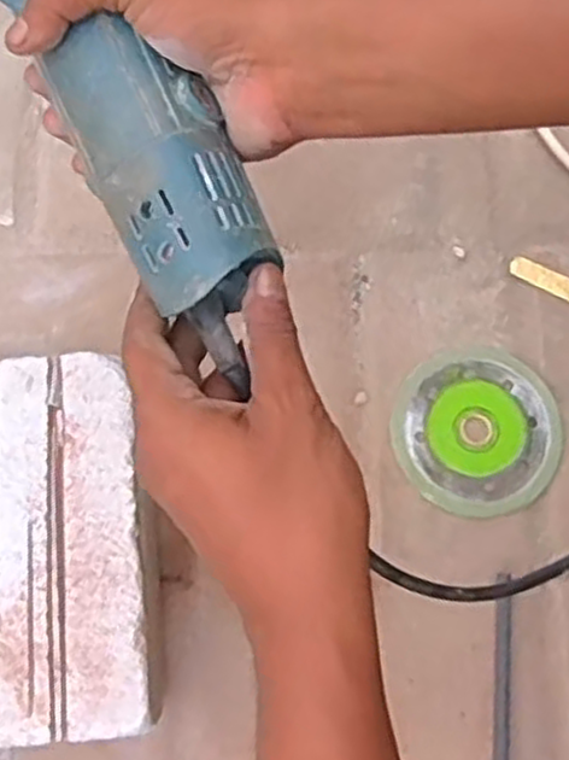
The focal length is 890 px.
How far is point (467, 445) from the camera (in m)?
0.55
